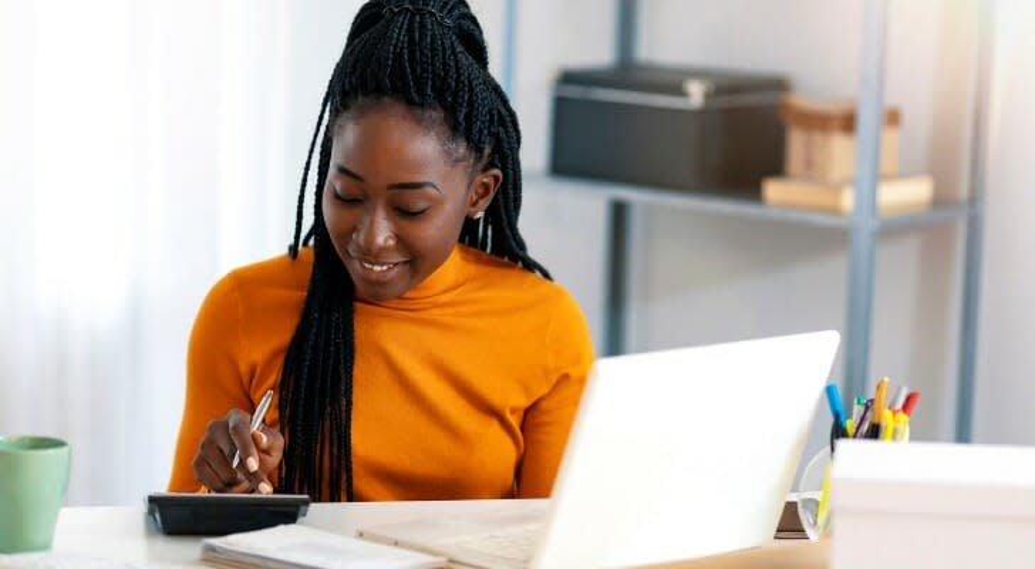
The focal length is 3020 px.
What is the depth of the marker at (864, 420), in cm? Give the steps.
Edges: (871, 398), (856, 438)
Real span parallel to the image plane ~ 4.0 cm
Span in pixels = sqrt((871 - 856)**2 + (438 - 398)**2) = 43 px
Distance = focal length * real span / span in pixels = 3020 * 4.0 / 43 = 280.9 cm
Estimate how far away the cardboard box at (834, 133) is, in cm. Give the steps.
Edges: (784, 137), (900, 137)
Real span parallel to the image plane ~ 16.2 cm
Span in pixels = 900 - 784 = 116 px
Distance = focal length * real span / span in pixels = 3020 * 16.2 / 116 = 421.8 cm
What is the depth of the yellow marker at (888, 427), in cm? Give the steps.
Edges: (891, 409), (886, 441)
Real span parallel to the image plane ~ 2.9 cm
Span in pixels = sqrt((891 - 886)**2 + (441 - 409)**2) = 32 px
Distance = focal length * real span / span in pixels = 3020 * 2.9 / 32 = 273.7 cm
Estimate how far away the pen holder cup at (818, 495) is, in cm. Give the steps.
Edges: (819, 451), (815, 539)
Real span parallel to the image plane ~ 8.4 cm
Span in pixels = sqrt((819 - 815)**2 + (539 - 451)**2) = 88 px
Distance = focal length * real span / span in pixels = 3020 * 8.4 / 88 = 288.3 cm
